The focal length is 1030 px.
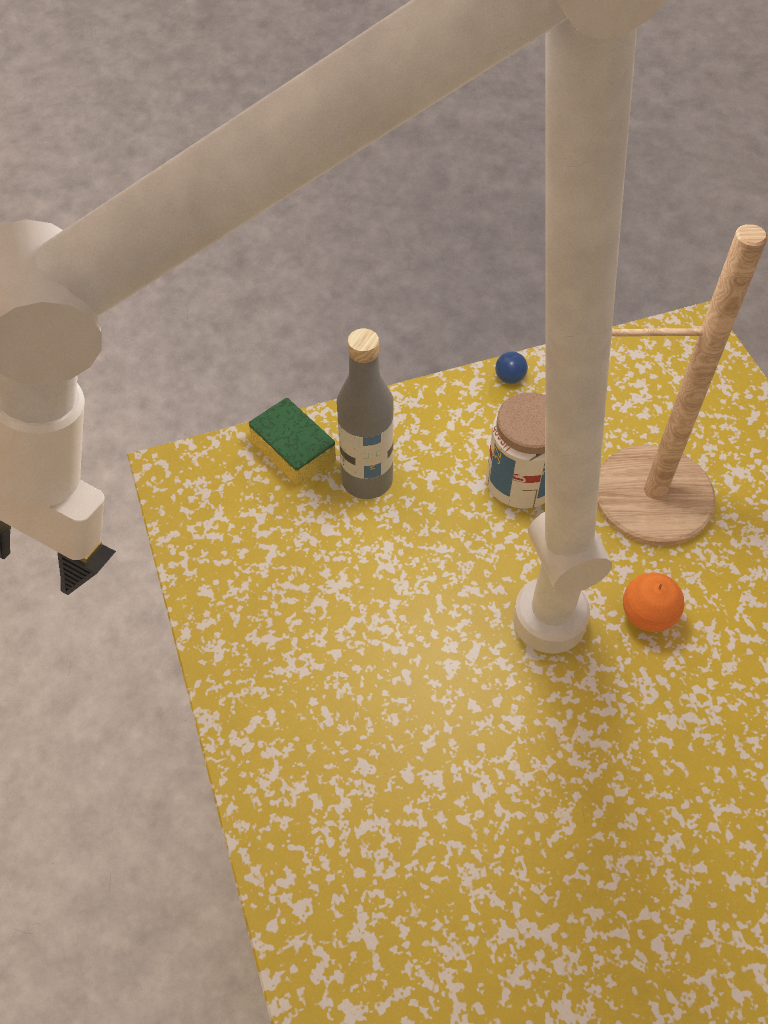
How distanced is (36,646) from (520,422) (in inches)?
44.54

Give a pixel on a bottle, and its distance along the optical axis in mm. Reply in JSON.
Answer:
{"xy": [365, 421], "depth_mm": 1065}

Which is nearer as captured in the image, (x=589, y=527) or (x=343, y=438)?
(x=589, y=527)

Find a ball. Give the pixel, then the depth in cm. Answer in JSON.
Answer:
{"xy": [511, 367], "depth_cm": 124.6}

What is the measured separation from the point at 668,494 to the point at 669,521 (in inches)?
1.45

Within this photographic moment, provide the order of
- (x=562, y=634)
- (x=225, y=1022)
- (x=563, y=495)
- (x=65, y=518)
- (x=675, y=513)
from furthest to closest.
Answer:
(x=225, y=1022) > (x=675, y=513) > (x=562, y=634) > (x=563, y=495) > (x=65, y=518)

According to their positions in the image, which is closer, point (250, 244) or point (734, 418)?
point (734, 418)

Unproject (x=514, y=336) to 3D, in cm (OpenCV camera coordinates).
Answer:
(28.7, -38.6, 227.0)

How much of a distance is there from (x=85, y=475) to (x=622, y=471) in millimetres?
1237

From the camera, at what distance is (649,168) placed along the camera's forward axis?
8.485 feet

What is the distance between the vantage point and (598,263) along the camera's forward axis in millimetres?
626

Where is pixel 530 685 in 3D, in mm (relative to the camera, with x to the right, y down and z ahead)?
(150, 177, 1053)

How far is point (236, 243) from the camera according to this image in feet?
7.999

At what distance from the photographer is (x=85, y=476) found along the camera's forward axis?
81.18 inches

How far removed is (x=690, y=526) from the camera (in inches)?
45.00

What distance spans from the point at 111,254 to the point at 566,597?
0.618m

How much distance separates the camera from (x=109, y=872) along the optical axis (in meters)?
1.632

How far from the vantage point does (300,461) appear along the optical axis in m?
1.165

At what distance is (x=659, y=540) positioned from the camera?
1.135m
